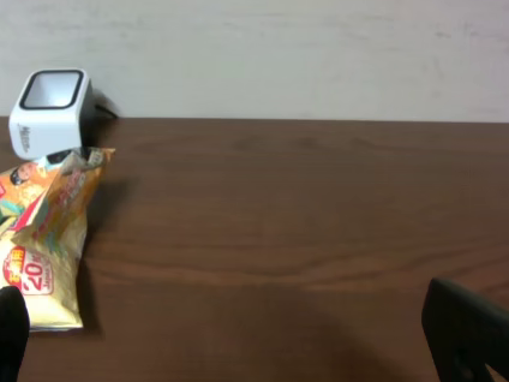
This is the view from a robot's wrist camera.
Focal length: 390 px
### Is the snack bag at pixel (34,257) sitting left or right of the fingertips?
left

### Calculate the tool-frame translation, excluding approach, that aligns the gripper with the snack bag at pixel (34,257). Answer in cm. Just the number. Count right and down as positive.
(-12.7, 9.0)

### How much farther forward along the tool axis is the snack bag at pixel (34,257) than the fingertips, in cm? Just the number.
14.7

